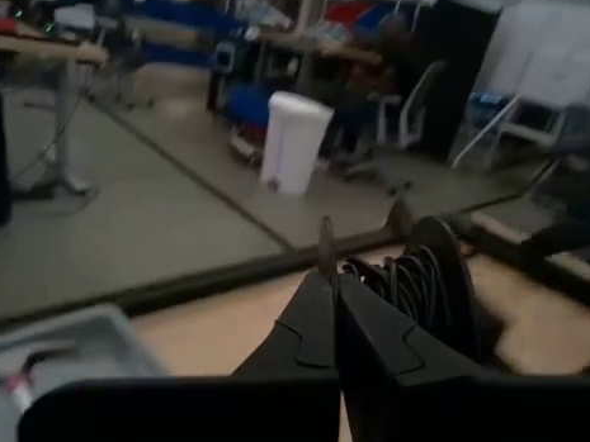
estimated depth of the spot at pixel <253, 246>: 2.2 m
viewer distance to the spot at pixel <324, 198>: 3.1 m
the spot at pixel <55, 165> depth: 2.5 m
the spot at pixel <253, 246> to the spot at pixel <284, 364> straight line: 2.1 m
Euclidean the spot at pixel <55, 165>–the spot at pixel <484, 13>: 4.2 m
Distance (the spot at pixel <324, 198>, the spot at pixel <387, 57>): 1.2 m
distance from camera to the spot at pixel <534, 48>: 4.2 m
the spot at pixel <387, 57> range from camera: 3.1 m
